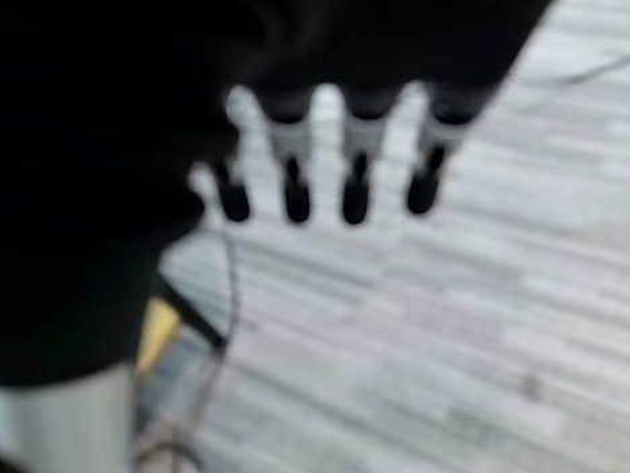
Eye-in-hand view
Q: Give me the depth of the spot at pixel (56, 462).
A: The scene depth at the spot at pixel (56, 462) is 6.8 cm.
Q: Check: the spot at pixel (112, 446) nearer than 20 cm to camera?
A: Yep.
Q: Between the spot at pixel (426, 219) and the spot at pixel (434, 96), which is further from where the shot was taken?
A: Of the pair the spot at pixel (434, 96) and the spot at pixel (426, 219), the one farther out is the spot at pixel (426, 219).
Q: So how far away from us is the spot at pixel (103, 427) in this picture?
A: From the viewpoint of this photo, the spot at pixel (103, 427) is 7.0 cm away.
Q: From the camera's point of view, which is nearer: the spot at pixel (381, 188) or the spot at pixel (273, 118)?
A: Comparing the spot at pixel (381, 188) and the spot at pixel (273, 118), the smaller distance from the camera belongs to the spot at pixel (273, 118).
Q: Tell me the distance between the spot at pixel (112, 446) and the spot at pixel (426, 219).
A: The distance separating the spot at pixel (112, 446) and the spot at pixel (426, 219) is roughly 63.3 cm.
